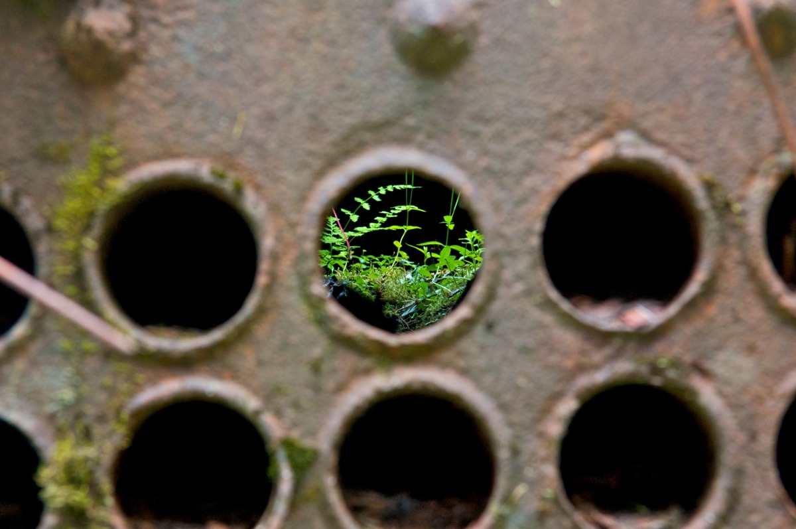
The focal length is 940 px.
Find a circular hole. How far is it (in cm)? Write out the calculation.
Location: (621, 243)
Opposite edges: (611, 322), (630, 163)
Apparent span = √((630 - 611)² + (322 - 163)²) = 160 px
Actual span ≈ 6.0 cm
Depth = focal length · actual span / apparent span = 940 · 6.0 / 160 = 35.2 cm
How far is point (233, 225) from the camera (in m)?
0.373
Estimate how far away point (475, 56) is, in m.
0.306
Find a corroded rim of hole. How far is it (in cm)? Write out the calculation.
Location: (312, 245)
Opposite edges: (371, 150), (410, 354)
Apparent span = √((410 - 371)² + (354 - 150)²) = 208 px
Actual span ≈ 6.7 cm
Depth = focal length · actual span / apparent span = 940 · 6.7 / 208 = 30.3 cm
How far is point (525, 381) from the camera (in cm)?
30.6
